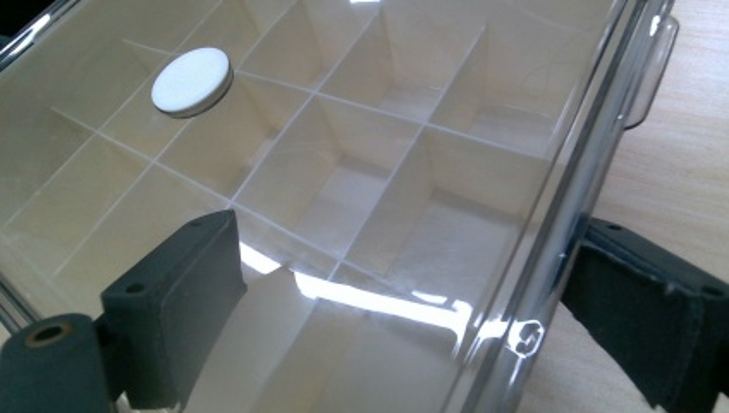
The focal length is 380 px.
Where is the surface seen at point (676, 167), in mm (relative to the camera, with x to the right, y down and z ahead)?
(138, -17, 163)

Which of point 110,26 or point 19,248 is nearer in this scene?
point 19,248

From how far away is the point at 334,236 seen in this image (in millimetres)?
188

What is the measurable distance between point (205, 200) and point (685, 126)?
8.78 inches

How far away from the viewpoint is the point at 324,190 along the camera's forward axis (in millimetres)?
201

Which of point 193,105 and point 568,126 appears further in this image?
point 193,105

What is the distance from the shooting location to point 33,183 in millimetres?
218

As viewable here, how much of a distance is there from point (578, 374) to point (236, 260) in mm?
129

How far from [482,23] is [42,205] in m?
0.240

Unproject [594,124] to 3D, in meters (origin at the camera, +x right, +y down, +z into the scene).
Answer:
(0.058, -0.021, 0.094)

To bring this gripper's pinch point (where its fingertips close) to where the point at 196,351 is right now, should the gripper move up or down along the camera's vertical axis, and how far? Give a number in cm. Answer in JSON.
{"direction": "down", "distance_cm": 2.3}

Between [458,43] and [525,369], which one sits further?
[458,43]

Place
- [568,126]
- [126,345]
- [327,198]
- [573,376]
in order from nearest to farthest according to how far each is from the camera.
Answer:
[126,345] → [568,126] → [573,376] → [327,198]

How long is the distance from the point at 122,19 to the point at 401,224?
0.748 feet

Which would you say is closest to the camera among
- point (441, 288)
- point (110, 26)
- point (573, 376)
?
point (573, 376)

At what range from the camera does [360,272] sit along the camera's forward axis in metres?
0.127

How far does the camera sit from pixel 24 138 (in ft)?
0.709

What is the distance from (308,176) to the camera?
0.619 ft

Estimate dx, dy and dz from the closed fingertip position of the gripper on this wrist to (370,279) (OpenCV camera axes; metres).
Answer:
(-0.007, 0.019, 0.016)

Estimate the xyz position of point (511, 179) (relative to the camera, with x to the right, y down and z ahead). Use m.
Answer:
(0.058, -0.010, 0.147)

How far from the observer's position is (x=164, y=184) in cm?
18.3

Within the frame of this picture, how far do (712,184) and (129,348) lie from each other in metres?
0.211

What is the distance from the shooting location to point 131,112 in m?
0.215

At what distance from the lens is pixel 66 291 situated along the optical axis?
0.155 meters

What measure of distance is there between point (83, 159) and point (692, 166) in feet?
0.984

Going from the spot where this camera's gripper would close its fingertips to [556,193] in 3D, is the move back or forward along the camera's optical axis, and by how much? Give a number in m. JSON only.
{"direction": "back", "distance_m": 0.025}

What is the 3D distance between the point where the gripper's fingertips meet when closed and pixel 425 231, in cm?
6.6
